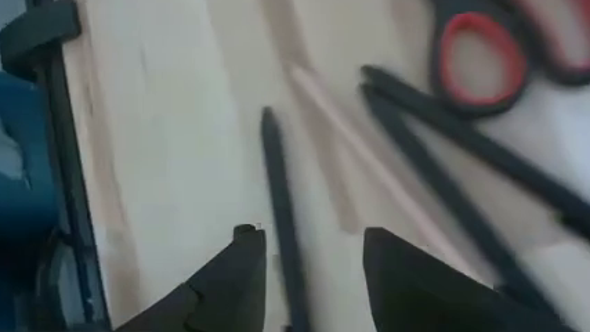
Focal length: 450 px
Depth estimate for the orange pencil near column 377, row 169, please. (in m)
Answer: Roughly 0.207 m.
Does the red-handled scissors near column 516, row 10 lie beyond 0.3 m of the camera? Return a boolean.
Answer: false
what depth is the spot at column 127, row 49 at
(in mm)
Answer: Maybe 254 mm.
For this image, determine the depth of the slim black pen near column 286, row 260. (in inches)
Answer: 8.2 in, roughly.
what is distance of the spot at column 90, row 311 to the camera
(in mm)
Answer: Maybe 235 mm.
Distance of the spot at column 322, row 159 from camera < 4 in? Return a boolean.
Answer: false
